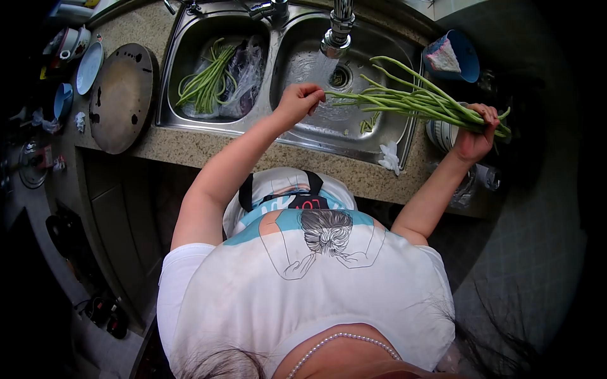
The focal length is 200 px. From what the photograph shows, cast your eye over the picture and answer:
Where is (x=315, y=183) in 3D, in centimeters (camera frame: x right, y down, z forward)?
(3.7, -0.3, 39.3)

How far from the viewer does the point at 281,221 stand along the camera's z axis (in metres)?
0.216

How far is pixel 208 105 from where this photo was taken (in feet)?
1.684

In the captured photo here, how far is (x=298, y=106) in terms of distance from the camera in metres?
0.337

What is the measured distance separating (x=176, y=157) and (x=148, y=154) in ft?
0.373

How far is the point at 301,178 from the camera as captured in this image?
39.5cm

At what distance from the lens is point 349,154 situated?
0.538m

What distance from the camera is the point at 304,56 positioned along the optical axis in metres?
0.585

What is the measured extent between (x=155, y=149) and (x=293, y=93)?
447 millimetres

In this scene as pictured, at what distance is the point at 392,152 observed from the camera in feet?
1.731

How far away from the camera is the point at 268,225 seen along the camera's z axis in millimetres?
213

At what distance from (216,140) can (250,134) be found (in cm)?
21.7

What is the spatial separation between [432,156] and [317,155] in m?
0.384

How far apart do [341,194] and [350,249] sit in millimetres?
218

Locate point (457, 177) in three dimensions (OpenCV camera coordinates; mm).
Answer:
(283, -13, 258)

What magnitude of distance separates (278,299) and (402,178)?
526 mm

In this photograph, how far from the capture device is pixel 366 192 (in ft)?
1.797

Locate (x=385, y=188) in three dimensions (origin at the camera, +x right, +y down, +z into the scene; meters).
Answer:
(0.268, 0.008, 0.547)
